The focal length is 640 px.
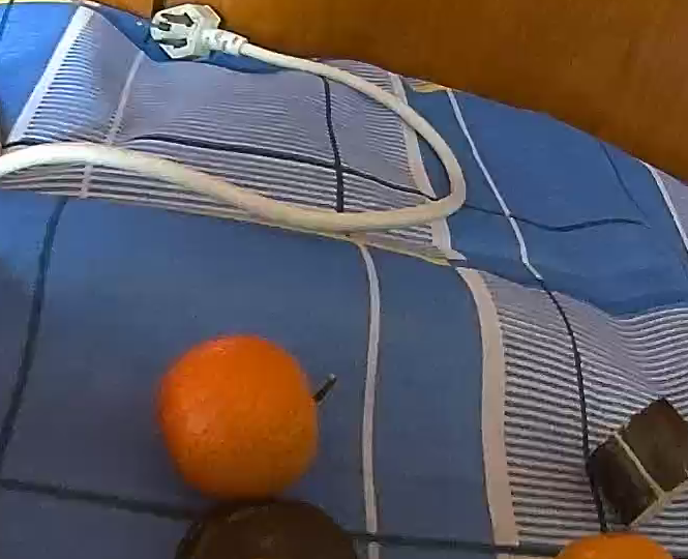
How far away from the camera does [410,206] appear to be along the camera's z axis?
248 mm

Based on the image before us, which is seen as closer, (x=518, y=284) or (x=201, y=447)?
(x=201, y=447)

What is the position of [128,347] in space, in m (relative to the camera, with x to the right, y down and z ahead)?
(-0.056, 0.017, 0.161)

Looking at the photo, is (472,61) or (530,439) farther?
(472,61)

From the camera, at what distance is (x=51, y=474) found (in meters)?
0.133

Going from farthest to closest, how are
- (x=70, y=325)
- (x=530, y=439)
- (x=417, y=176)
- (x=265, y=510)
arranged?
(x=417, y=176)
(x=530, y=439)
(x=70, y=325)
(x=265, y=510)

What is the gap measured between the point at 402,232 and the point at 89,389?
0.425ft

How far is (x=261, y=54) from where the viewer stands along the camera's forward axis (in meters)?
0.309

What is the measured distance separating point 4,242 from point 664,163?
0.411 metres

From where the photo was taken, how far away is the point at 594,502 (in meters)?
0.175

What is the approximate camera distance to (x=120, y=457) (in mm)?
142

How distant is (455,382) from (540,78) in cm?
25.4

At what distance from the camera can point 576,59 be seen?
0.357 meters

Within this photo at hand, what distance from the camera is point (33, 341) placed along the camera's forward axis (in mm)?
156

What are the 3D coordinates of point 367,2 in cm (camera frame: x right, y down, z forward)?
(1.6, -15.5, 32.9)

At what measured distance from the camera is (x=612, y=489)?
168 millimetres

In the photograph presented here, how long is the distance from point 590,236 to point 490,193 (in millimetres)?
49

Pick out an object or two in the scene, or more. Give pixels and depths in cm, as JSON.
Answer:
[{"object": "orange", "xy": [240, 413], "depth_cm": 12.8}]
